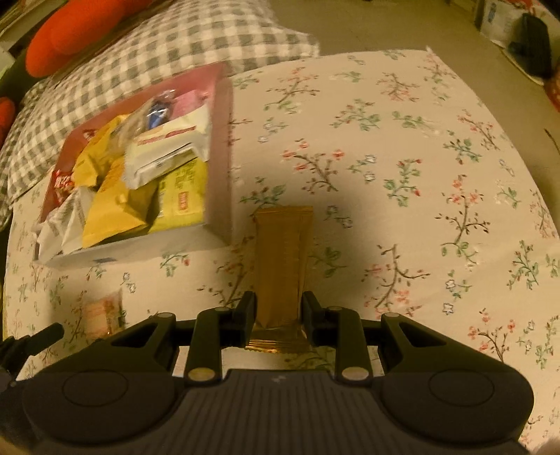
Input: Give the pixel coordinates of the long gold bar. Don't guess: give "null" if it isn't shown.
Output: column 281, row 265
